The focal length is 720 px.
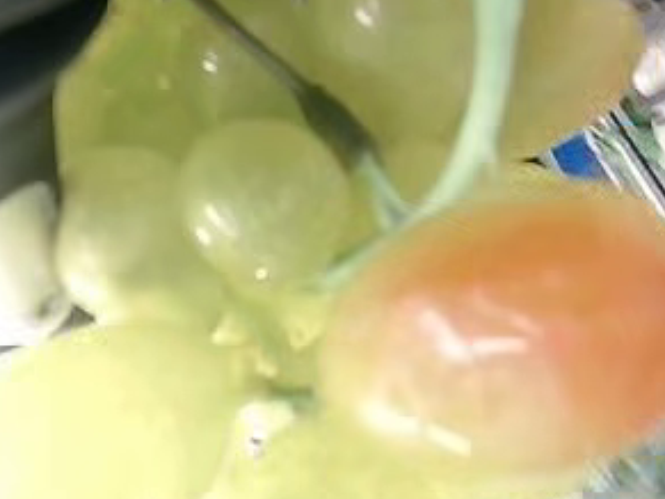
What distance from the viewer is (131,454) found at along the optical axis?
0.077 m

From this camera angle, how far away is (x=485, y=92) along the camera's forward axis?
91 mm

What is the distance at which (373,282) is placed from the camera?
80mm

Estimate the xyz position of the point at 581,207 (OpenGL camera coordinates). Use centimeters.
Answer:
(2.6, 0.5, -7.8)

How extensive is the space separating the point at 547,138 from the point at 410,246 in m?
0.052

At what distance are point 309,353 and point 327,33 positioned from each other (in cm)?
4.3

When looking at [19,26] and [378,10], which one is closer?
[19,26]

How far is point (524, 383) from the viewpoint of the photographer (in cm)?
7.2

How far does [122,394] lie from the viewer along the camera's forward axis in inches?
3.09

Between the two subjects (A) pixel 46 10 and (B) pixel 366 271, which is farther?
(B) pixel 366 271

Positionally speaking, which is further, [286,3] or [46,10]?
[286,3]

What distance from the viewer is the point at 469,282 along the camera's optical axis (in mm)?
74

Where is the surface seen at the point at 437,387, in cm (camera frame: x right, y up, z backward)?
(1.0, -1.4, -7.4)

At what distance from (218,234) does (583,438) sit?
0.149 ft

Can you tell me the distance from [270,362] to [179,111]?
0.039m

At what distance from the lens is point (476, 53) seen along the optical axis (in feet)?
0.304

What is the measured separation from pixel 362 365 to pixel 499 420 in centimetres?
1.5

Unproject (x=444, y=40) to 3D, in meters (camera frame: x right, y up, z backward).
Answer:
(0.014, 0.027, -0.092)

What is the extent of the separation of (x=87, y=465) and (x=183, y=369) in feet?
0.046

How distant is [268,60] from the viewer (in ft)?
0.316

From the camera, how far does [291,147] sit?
0.296 feet
